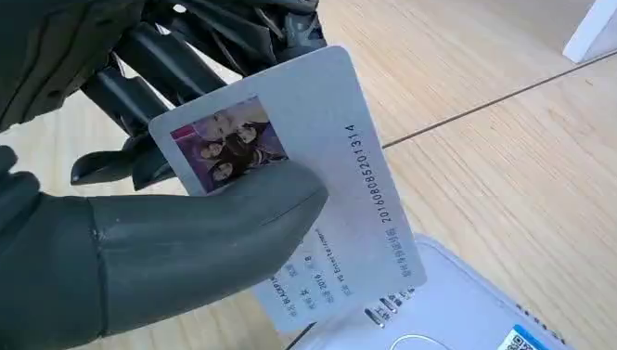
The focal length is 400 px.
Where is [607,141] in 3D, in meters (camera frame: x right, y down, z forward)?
(0.208, -0.023, 0.289)

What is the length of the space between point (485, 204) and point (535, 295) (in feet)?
0.18

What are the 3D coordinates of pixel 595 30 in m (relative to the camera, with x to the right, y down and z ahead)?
(0.232, -0.117, 0.334)

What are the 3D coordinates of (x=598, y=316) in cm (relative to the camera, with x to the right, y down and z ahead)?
(14.1, 6.9, 20.3)

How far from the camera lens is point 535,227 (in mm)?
232

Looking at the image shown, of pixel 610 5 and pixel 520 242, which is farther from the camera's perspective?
pixel 610 5

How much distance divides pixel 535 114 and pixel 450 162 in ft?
0.31

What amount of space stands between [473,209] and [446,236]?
0.03 metres

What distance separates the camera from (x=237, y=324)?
0.573 feet

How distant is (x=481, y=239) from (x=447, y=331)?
78 mm

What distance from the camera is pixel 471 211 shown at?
23.3 cm

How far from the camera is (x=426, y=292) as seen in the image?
6.69 inches

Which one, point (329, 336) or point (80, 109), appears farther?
point (80, 109)

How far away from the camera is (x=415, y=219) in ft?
0.74

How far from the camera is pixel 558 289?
209 mm

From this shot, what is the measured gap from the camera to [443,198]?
9.33 inches

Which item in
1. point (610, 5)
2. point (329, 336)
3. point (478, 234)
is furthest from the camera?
point (610, 5)

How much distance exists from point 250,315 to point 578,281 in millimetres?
168

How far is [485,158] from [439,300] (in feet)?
0.42

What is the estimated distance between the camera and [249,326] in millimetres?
175

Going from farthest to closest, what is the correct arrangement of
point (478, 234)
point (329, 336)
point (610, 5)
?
point (610, 5), point (478, 234), point (329, 336)

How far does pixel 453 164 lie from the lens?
0.25 metres
